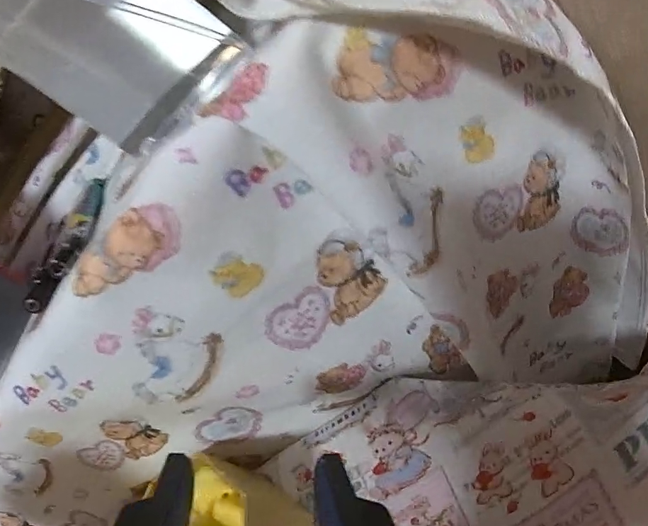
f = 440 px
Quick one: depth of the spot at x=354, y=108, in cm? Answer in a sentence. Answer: The camera is separated from the spot at x=354, y=108 by 13.4 cm.
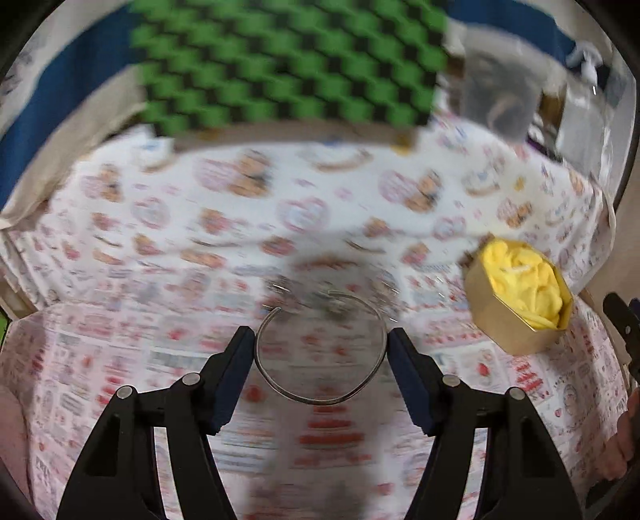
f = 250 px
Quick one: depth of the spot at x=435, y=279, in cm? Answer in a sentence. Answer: The camera is separated from the spot at x=435, y=279 by 22.1 cm.
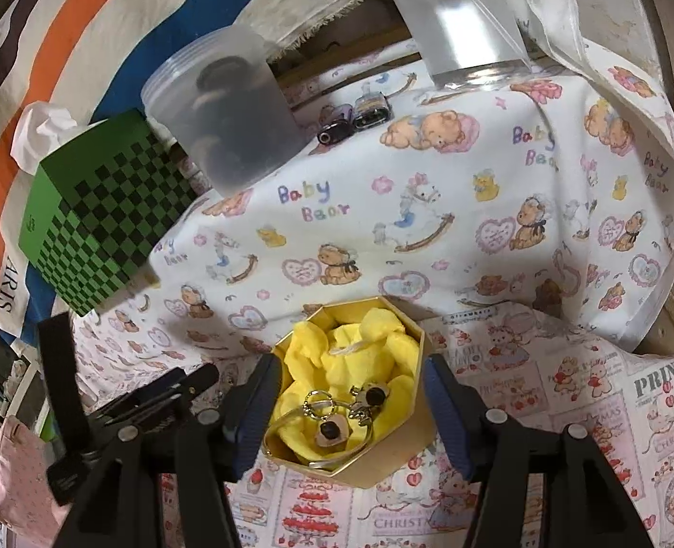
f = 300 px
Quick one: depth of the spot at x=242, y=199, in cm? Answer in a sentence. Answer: The camera is separated from the spot at x=242, y=199 by 17.1 cm.
